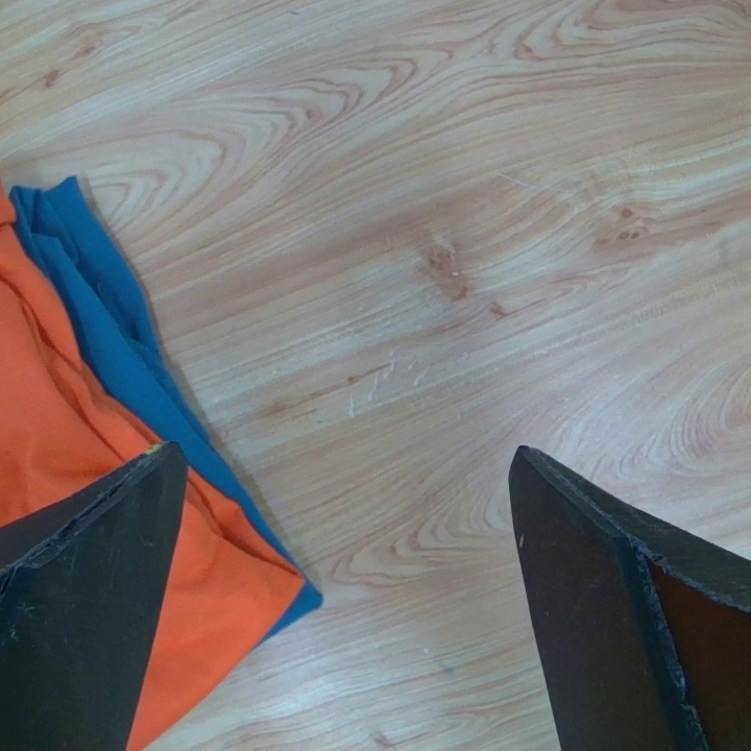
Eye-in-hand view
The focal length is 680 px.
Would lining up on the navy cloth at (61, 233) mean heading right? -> Nope.
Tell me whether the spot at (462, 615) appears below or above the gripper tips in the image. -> Below.
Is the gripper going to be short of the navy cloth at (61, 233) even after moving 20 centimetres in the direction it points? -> Nope.
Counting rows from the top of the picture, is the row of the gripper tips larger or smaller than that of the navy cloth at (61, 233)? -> Larger.
